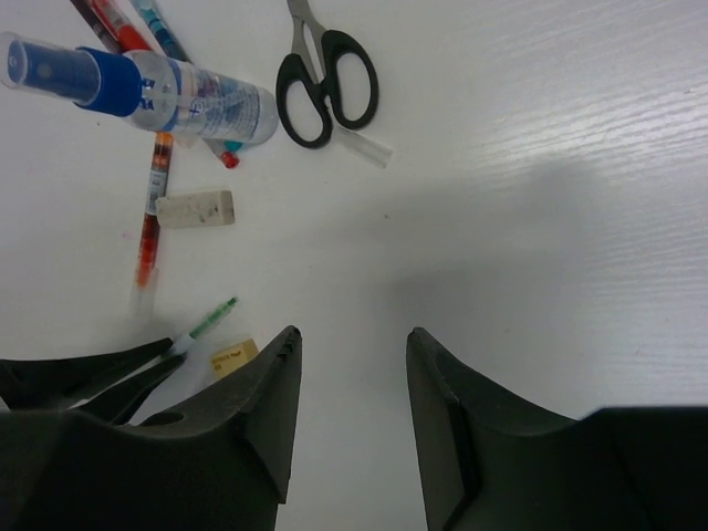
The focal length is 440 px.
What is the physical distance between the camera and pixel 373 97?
8.51 inches

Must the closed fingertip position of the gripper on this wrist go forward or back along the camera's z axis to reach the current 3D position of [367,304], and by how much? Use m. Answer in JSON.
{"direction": "forward", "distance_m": 0.096}

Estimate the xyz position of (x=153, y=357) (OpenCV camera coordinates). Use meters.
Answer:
(-0.137, 0.059, 0.286)

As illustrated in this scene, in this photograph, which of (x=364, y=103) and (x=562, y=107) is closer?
(x=562, y=107)

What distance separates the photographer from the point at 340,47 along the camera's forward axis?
0.220 metres

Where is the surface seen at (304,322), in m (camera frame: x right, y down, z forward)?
(-0.033, 0.033, 0.264)

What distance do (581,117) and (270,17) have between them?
168 millimetres

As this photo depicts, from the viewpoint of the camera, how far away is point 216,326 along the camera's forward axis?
293 mm

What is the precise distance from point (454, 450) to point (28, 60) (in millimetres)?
167

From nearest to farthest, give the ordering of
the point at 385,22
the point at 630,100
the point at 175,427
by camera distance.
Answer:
the point at 175,427, the point at 630,100, the point at 385,22

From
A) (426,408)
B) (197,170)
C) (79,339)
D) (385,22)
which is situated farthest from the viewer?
(79,339)

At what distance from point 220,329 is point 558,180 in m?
0.221

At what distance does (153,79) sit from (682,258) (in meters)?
0.231

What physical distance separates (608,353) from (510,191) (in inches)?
3.46

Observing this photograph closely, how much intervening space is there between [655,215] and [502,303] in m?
0.075

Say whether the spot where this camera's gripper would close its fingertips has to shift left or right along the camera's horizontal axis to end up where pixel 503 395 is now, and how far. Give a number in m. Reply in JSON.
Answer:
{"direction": "right", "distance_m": 0.030}

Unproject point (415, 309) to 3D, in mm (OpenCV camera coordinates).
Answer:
(30, 22, 234)

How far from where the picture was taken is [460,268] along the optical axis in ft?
0.722

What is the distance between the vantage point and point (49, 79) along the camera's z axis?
0.142m

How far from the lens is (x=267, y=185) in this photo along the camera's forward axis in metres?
0.256

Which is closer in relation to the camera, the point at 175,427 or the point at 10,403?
the point at 175,427

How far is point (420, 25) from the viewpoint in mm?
205

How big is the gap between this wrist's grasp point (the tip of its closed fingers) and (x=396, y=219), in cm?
9.6

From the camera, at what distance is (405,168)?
0.726 feet

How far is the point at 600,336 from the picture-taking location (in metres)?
0.200

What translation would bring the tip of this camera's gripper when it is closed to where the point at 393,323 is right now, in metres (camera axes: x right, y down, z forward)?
(0.021, 0.007, 0.092)
